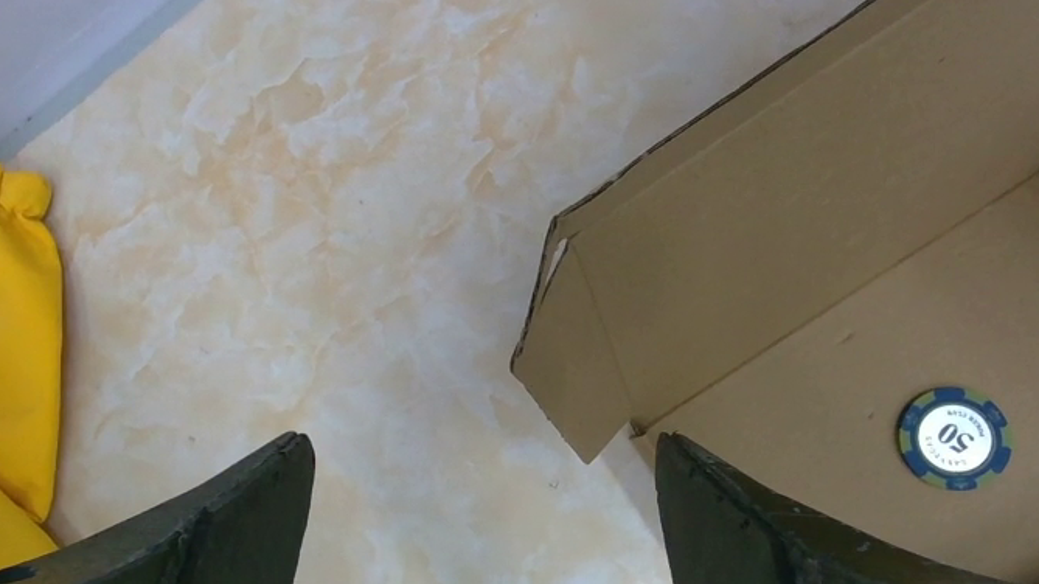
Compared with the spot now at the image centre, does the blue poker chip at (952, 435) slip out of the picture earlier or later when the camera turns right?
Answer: later
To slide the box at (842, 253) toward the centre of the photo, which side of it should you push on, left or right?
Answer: right
